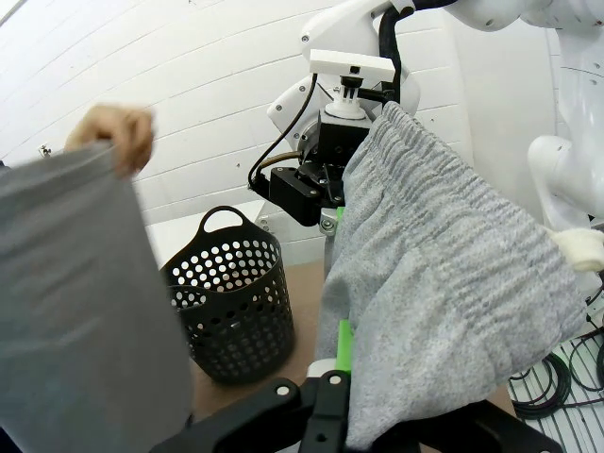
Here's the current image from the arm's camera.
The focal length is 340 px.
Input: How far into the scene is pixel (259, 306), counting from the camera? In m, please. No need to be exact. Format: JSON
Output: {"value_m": 0.49}
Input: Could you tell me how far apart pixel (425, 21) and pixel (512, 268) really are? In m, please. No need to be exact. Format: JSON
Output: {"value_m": 1.73}
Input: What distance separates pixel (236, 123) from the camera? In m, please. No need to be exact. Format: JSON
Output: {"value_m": 1.68}
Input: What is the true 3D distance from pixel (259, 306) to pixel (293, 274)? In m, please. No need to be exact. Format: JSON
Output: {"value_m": 0.34}
